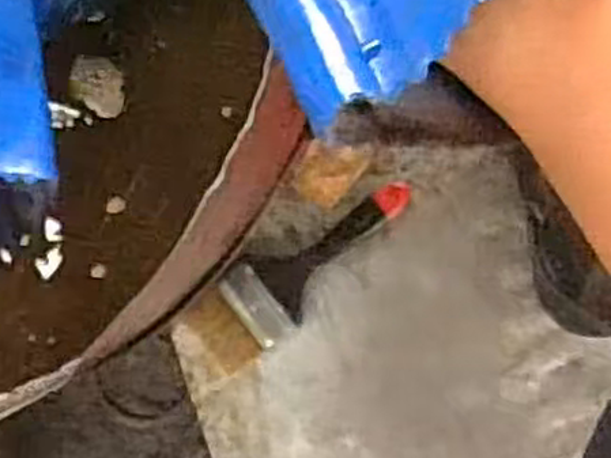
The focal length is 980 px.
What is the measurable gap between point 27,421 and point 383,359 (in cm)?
29.9

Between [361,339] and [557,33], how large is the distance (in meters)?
0.619

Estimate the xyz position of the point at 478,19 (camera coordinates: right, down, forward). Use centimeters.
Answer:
(3.5, -4.3, 19.8)

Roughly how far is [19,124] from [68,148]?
137mm

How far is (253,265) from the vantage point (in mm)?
785

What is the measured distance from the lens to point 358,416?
0.807m

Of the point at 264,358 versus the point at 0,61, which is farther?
the point at 264,358

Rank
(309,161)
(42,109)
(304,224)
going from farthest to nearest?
(304,224)
(309,161)
(42,109)

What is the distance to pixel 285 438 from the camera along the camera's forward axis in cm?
81.3

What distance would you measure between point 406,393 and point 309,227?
156 mm

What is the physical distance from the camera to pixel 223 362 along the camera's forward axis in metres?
0.803

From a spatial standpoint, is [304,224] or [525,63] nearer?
[525,63]

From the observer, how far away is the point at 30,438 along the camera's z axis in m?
0.814

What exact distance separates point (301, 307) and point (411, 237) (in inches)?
4.16

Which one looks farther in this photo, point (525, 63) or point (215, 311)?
point (215, 311)

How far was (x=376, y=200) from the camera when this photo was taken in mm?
777

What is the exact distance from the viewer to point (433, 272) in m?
0.785

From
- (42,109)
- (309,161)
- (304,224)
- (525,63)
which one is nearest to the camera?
(525,63)

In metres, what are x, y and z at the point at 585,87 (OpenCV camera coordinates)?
(0.056, -0.028, 0.196)

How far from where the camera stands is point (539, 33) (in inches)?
7.62

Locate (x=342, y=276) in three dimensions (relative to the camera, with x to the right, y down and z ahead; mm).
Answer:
(29, 38, 792)

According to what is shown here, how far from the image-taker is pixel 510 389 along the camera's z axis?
79.3 cm

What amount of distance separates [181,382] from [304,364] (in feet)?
0.341
